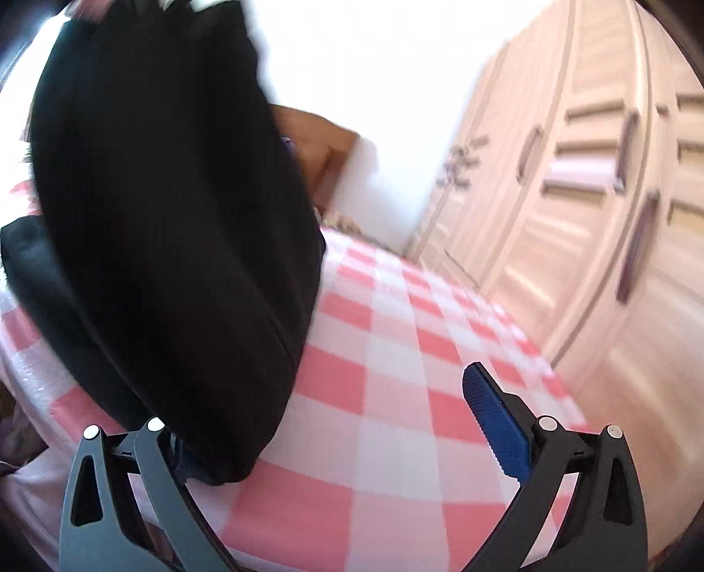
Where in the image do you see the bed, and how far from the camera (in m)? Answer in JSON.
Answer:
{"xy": [396, 352], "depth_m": 0.283}

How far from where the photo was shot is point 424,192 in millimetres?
1827

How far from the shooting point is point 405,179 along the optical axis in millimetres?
1802

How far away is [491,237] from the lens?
771mm

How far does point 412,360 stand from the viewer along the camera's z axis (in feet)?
0.918

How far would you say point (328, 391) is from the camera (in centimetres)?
19.8

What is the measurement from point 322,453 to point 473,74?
236.9cm

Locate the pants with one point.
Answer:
[167, 229]

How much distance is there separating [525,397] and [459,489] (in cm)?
20.4

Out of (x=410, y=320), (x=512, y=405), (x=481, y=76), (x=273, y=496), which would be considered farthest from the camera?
(x=481, y=76)

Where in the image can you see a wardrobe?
[594,198]

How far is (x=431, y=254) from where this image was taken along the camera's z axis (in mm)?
1319

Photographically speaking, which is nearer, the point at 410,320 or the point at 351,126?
the point at 410,320

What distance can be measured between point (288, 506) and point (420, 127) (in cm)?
207.1

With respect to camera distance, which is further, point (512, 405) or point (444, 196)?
point (444, 196)

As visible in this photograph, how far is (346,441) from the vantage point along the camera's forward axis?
161 millimetres

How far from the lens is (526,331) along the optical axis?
0.485 m

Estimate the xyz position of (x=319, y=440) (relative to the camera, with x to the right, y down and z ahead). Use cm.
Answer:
(-2.1, 9.5, 15.5)

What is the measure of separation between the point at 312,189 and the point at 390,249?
68.8cm

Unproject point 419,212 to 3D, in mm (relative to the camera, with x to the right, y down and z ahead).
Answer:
(481, -574, 1883)
